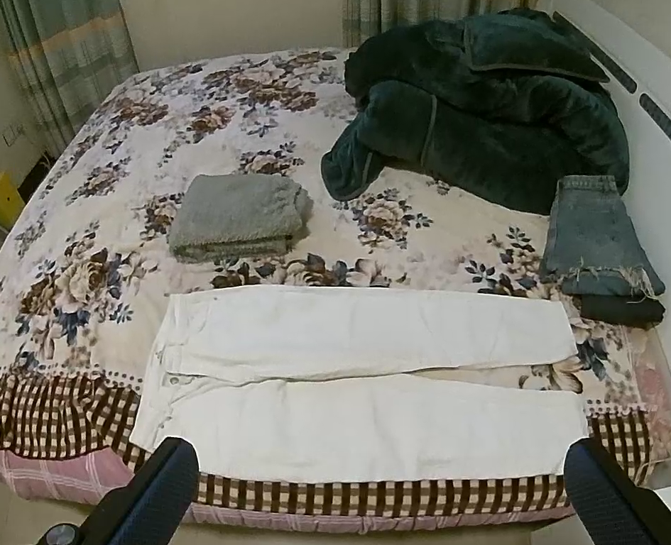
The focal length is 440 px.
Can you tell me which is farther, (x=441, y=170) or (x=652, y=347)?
(x=441, y=170)

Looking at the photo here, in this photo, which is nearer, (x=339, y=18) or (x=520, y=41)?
(x=520, y=41)

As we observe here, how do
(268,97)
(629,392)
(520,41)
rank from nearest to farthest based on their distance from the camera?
(629,392) → (520,41) → (268,97)

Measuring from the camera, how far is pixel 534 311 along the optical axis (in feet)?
2.766

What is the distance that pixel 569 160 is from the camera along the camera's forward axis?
3.244 feet

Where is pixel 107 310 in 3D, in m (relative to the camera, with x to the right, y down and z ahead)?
(-0.525, 0.075, 0.904)

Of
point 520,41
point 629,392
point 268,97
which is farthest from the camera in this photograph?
point 268,97

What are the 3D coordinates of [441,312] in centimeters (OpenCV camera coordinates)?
(21.2, 7.9, 85.8)

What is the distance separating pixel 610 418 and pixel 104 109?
6.779 feet

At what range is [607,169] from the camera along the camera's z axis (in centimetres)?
94.3

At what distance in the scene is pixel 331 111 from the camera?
53.55 inches

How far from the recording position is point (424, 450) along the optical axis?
676 millimetres

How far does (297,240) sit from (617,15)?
3.870ft

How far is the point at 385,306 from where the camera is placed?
2.870 feet

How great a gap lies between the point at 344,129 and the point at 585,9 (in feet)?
3.159

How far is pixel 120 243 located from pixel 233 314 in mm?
424

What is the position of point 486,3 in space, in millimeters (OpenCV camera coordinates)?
(620, -1207, 1577)

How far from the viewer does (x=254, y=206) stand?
3.234ft

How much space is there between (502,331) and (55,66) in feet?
8.271

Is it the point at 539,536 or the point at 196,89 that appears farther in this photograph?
the point at 196,89

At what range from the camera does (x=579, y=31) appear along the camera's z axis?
117.8 cm

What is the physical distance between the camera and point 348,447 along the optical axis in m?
0.688

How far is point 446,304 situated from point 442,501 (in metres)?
0.394
